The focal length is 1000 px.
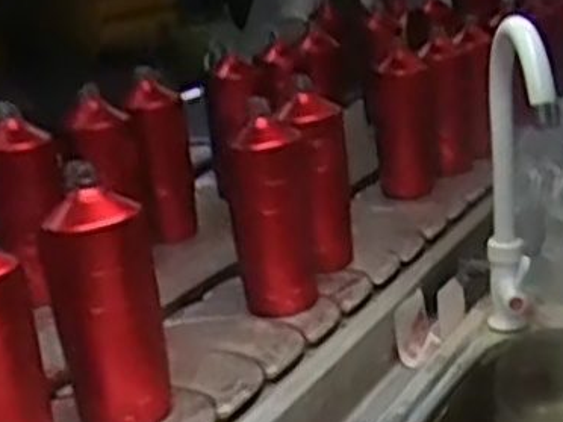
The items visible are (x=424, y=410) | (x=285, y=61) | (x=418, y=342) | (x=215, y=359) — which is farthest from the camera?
(x=285, y=61)

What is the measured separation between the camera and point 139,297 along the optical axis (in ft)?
2.843

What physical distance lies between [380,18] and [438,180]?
0.692 metres

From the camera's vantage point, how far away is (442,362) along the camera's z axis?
101.5cm

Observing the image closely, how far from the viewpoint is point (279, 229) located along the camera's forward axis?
3.603 feet

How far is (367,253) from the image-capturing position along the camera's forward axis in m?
1.294

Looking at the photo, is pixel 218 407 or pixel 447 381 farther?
pixel 447 381

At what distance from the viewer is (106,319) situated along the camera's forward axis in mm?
845

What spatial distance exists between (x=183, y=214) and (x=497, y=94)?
56.5 centimetres

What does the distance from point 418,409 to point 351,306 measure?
229mm

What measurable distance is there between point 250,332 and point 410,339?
18.5cm

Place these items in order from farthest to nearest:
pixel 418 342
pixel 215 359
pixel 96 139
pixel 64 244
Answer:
pixel 96 139, pixel 418 342, pixel 215 359, pixel 64 244

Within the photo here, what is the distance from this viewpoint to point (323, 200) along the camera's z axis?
1191 mm

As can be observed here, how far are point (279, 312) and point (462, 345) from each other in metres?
0.204

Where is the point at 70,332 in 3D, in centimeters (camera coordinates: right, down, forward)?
(-17.3, 10.1, 85.7)

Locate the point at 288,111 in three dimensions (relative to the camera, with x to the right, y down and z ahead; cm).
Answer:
(0.9, -11.9, 121.6)

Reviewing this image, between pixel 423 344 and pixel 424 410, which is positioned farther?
pixel 423 344

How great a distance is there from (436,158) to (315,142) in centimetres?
53.0

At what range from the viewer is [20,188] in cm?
122.6

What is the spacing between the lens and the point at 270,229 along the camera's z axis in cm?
108.7

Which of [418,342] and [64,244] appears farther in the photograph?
[418,342]

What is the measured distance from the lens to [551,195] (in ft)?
4.282

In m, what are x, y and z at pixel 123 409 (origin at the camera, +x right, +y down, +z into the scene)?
(-0.134, 0.170, 0.878)
